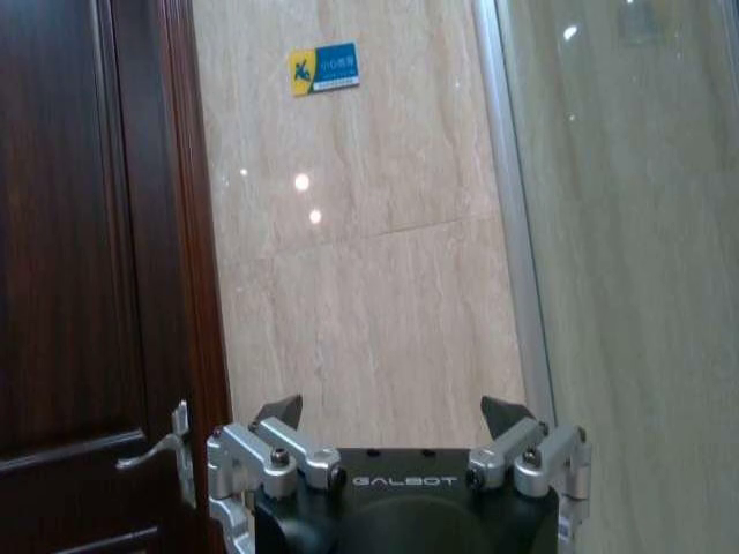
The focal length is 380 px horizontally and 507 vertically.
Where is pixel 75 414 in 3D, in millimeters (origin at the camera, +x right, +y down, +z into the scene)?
(-546, 184, 685)

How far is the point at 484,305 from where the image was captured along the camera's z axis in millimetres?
647

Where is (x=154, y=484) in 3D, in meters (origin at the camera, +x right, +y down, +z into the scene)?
(-0.400, 0.277, 0.681)

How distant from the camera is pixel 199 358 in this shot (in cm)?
59.8

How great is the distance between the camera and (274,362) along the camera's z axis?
0.622 meters

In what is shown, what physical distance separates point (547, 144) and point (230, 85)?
1.742 feet

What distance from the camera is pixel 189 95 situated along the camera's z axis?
62.9 cm

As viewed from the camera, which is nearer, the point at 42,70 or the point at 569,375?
the point at 569,375

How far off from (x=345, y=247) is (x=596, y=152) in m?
0.410

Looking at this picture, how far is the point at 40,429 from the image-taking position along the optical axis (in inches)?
26.77

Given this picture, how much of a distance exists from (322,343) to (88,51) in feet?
2.059

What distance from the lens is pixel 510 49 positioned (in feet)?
2.091

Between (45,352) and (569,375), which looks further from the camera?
(45,352)

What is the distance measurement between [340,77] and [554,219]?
398 mm

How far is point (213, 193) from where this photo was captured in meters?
0.636

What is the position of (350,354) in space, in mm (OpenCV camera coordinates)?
(-39, 92, 629)

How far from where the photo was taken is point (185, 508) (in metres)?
0.681

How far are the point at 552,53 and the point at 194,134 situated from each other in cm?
58.4

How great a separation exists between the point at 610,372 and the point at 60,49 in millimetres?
1085

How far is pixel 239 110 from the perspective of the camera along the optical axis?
64.8cm
